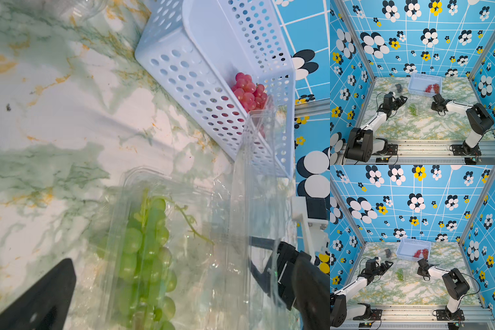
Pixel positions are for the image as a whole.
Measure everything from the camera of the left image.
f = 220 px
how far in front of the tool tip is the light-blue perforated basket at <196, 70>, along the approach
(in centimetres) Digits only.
17.4
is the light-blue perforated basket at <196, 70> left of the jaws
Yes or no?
no
